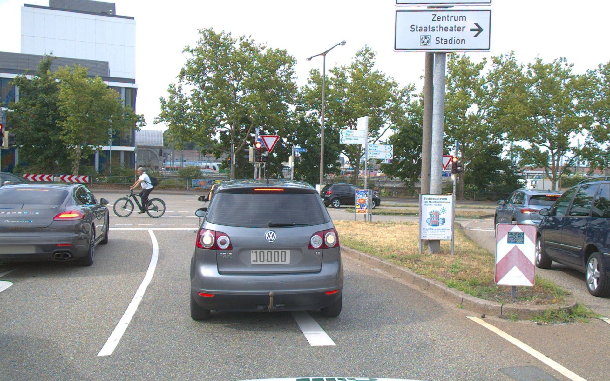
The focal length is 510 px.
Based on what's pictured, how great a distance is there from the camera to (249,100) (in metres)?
40.7

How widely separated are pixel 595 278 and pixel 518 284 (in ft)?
6.75

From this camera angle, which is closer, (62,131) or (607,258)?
(607,258)

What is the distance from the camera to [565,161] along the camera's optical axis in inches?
2249

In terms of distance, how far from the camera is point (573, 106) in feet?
170

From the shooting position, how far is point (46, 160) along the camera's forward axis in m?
40.3

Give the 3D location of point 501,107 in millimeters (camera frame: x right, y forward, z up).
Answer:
(18806, 50339, 7490)

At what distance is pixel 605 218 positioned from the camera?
758 cm

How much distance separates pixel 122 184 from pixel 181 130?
633 cm

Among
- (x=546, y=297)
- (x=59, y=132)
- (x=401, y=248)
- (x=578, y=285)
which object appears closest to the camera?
(x=546, y=297)

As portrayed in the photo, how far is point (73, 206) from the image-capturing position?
8.56 meters

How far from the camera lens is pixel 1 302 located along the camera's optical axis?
6.43 meters

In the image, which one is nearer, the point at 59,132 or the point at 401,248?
the point at 401,248

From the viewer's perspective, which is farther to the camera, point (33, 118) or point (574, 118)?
point (574, 118)

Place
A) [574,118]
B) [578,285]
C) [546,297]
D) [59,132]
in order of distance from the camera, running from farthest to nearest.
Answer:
1. [574,118]
2. [59,132]
3. [578,285]
4. [546,297]

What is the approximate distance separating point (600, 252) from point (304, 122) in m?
40.9

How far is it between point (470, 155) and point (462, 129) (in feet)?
12.3

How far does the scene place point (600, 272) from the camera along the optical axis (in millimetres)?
7627

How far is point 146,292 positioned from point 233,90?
38394 millimetres

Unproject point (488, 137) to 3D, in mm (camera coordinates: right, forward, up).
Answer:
(17486, 50348, 4674)

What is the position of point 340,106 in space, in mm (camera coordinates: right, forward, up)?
(2590, 44219, 6626)

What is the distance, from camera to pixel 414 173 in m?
54.2

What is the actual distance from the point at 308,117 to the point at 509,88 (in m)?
20.9
